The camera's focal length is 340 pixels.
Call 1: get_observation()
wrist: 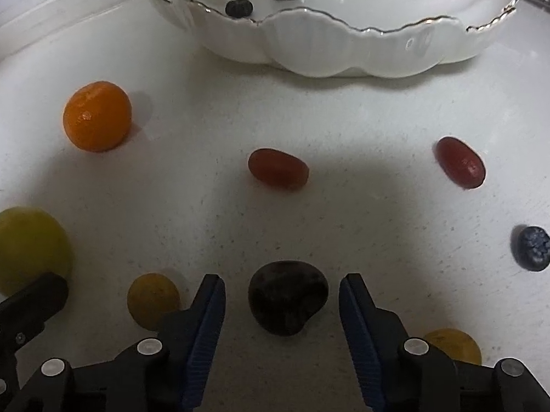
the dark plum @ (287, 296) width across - 2.9 centimeters.
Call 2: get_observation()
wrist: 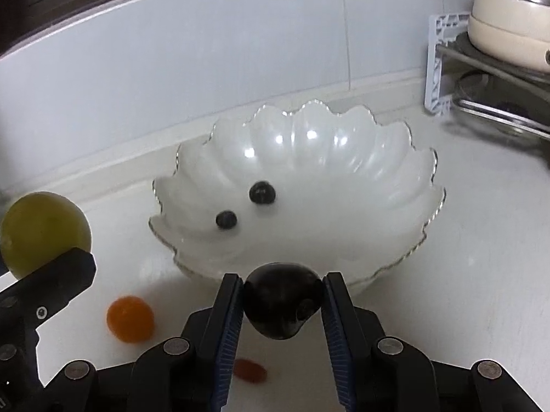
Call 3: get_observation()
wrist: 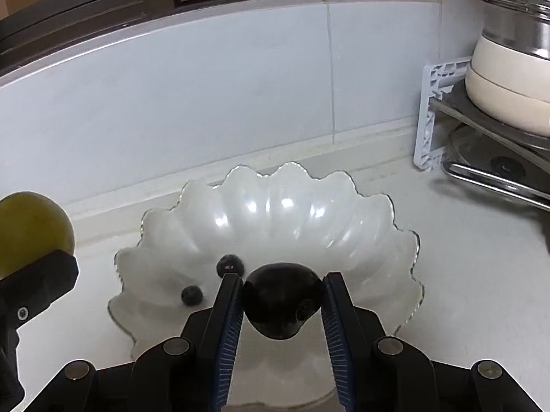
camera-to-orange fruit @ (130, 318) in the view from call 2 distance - 25.8 centimeters.
